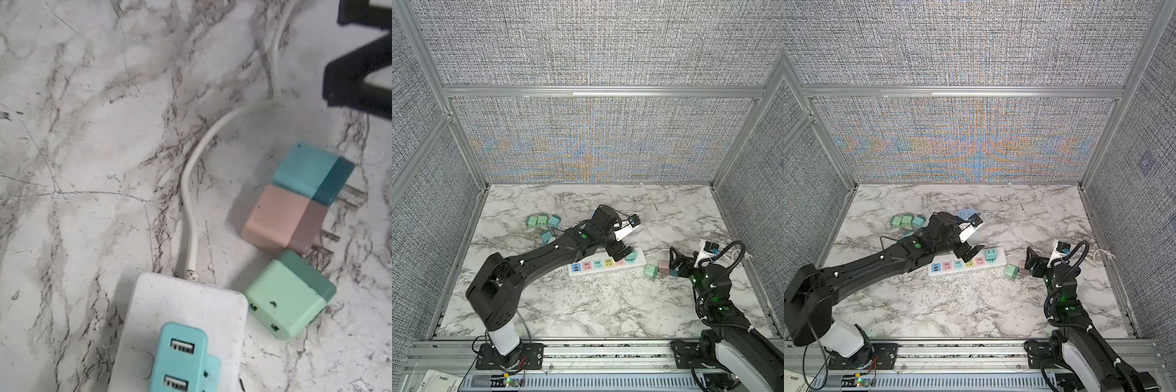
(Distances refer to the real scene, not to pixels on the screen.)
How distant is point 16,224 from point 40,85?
0.514 feet

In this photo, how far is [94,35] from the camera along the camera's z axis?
0.386 m

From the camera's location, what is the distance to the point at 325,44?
1.262 ft

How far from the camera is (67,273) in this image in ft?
0.835

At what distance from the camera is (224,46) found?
38.2 cm

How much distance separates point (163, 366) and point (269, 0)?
1.233ft

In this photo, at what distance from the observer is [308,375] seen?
24.1 cm

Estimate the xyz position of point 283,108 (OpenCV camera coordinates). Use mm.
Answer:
(71, -70, 347)

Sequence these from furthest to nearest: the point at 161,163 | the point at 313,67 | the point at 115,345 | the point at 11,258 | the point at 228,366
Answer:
the point at 313,67 → the point at 161,163 → the point at 11,258 → the point at 115,345 → the point at 228,366

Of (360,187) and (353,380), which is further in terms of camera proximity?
(360,187)

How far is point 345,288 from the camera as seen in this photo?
273mm

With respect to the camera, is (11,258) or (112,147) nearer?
(11,258)

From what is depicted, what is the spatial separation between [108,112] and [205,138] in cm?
10.0

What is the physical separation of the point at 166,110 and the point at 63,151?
10.6 centimetres

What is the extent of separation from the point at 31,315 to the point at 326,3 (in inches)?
15.88

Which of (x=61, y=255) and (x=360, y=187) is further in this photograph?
(x=360, y=187)

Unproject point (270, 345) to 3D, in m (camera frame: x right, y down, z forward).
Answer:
(0.050, 0.099, 0.248)

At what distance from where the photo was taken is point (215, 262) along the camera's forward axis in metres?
0.272

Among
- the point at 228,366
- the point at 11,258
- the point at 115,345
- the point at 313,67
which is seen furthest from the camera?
the point at 313,67

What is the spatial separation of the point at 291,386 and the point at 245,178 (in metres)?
0.151

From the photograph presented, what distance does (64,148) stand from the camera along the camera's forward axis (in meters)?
0.311

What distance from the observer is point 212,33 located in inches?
15.37

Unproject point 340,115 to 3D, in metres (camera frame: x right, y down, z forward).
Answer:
(0.115, -0.061, 0.347)
